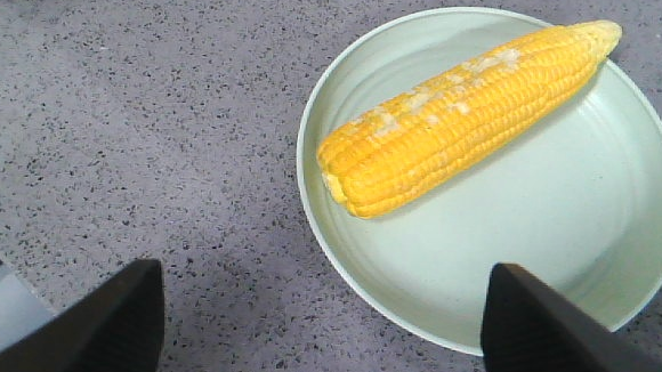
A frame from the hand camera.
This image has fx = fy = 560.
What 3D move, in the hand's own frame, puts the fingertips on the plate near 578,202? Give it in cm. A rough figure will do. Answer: Move 13cm right, 6cm down and 17cm forward.
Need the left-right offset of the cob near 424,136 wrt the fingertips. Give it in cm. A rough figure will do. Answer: Roughly 5cm right.
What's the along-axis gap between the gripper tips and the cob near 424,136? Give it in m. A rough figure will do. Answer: Approximately 0.15m.
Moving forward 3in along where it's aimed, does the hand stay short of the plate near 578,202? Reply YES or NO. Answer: YES
